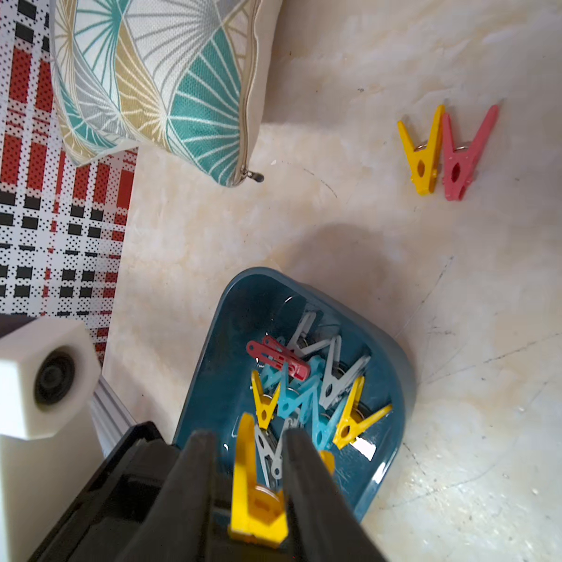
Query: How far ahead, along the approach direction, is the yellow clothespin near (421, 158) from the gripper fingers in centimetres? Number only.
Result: 16.7
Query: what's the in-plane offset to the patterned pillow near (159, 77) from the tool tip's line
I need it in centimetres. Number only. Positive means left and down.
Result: [6.7, -10.7]
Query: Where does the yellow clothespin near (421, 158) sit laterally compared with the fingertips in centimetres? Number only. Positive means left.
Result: -11.6
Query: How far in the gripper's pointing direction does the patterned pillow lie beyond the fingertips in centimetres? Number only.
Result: 19.7
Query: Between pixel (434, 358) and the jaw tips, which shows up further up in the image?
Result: Pixel (434, 358).
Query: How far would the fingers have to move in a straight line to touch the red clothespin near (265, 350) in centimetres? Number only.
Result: 17.7
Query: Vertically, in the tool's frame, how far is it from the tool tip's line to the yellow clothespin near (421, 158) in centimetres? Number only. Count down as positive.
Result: -5.9
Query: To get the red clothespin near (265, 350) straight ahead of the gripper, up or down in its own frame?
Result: down
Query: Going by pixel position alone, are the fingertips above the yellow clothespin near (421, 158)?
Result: No.
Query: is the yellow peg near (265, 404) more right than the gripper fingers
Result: Yes.
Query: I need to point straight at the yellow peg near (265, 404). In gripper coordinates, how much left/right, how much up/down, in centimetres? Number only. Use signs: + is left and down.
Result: [-1.3, 13.7]
